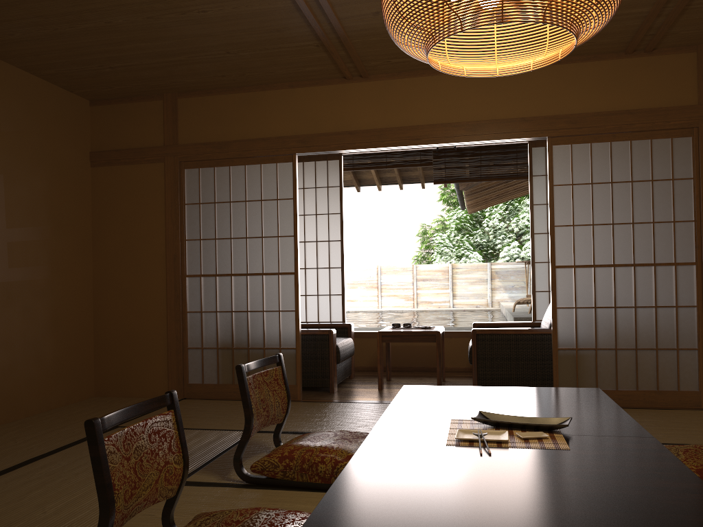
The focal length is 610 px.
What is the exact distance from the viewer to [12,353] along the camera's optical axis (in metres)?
4.23

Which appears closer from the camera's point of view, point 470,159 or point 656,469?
point 656,469

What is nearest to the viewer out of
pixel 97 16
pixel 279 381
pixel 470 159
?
pixel 279 381

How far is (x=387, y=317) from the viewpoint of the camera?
9959mm

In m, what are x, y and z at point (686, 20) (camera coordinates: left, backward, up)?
(-2.08, -3.78, 1.58)

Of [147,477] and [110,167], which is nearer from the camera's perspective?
[147,477]

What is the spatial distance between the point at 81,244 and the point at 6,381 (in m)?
1.29

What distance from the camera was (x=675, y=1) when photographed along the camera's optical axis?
11.5ft

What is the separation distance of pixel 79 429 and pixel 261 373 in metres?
1.68

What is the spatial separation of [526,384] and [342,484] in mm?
3361

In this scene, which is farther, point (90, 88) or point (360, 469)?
point (90, 88)

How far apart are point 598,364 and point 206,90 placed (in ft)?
18.1

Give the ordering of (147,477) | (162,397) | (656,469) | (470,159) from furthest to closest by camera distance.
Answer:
1. (470,159)
2. (162,397)
3. (147,477)
4. (656,469)

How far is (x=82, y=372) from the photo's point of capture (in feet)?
16.3

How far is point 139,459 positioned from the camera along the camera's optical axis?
1.92 metres

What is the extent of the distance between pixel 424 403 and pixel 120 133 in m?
3.70

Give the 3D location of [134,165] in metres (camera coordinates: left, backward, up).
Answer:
(1.80, -5.06, 0.92)

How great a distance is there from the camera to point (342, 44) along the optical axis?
4.04 m

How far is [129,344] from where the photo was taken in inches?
199

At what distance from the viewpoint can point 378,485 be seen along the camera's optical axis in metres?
1.67

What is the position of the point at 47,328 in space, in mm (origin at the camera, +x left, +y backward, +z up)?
(2291, -4581, -397)

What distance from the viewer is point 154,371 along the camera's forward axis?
5010mm

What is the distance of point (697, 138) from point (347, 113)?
249 centimetres
